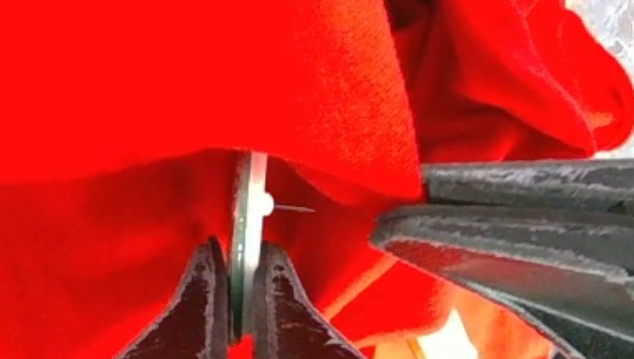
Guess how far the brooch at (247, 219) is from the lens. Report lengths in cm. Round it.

13cm

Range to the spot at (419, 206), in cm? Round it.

11cm

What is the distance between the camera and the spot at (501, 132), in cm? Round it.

18cm

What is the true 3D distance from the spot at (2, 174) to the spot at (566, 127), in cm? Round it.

13cm

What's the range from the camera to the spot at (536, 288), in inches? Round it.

5in

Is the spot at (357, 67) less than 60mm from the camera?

no

